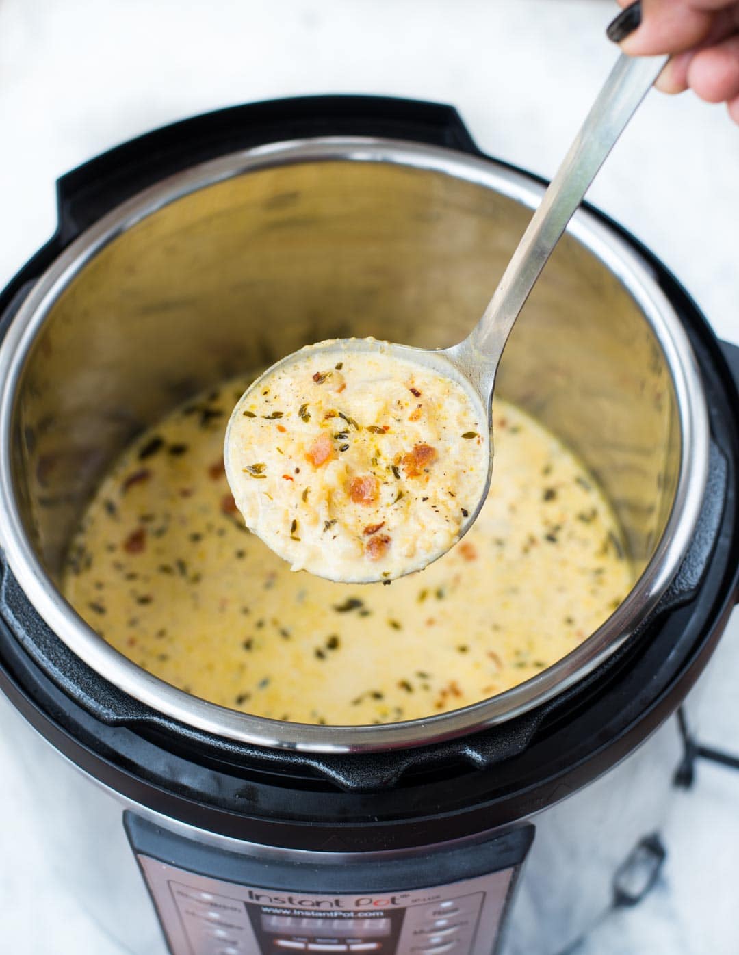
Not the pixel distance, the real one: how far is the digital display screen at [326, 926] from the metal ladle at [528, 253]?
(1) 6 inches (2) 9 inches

2

